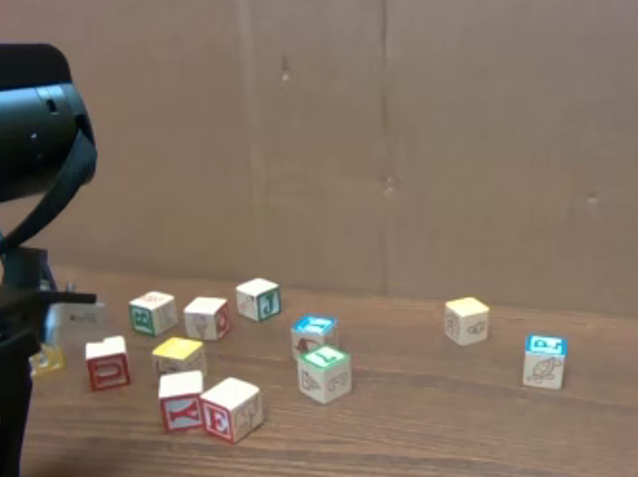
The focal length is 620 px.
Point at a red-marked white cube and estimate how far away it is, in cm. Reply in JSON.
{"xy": [102, 353], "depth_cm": 48.5}
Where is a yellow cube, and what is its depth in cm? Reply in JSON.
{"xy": [178, 355], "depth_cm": 47.8}
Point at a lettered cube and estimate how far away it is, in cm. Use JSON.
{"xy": [233, 413], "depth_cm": 41.6}
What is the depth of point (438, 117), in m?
0.561
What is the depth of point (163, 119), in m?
0.647
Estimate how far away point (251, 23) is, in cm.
57.7
